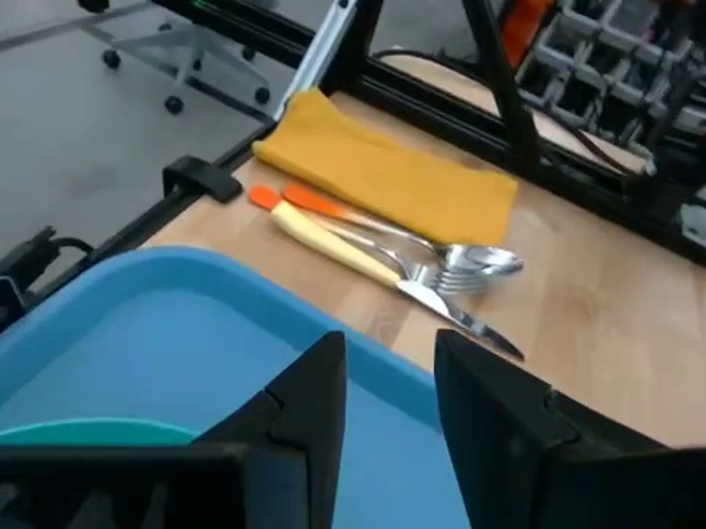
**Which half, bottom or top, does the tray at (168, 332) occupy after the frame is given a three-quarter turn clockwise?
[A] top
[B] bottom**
[B] bottom

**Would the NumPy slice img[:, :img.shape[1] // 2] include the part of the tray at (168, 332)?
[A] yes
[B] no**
[A] yes

